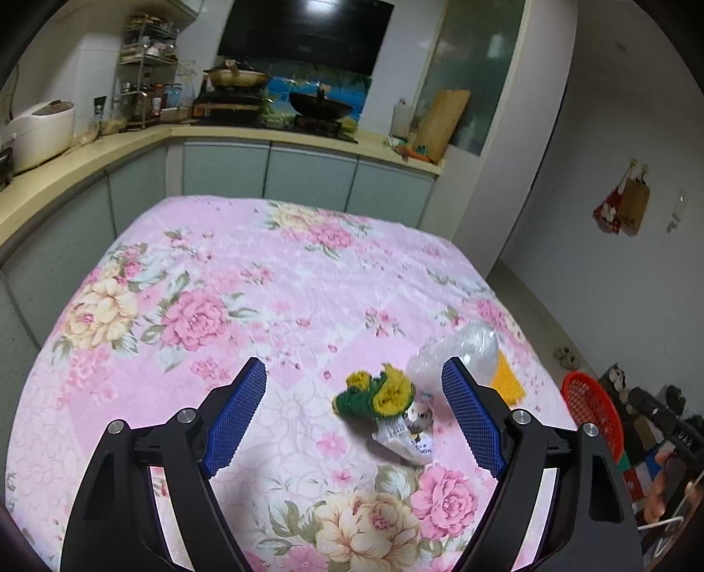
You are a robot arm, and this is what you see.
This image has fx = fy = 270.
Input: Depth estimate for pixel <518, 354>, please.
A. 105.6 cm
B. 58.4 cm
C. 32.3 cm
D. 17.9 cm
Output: C. 32.3 cm
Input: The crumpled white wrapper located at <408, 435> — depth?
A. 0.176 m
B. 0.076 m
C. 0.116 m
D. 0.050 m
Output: A. 0.176 m
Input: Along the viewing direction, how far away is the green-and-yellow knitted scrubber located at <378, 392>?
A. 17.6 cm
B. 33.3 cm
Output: A. 17.6 cm
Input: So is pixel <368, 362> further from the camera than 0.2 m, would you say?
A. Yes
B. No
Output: A. Yes
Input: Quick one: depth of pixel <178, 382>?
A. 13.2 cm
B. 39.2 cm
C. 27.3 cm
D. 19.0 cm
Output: D. 19.0 cm
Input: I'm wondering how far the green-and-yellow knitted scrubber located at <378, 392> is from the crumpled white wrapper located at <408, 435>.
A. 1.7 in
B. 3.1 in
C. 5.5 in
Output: A. 1.7 in
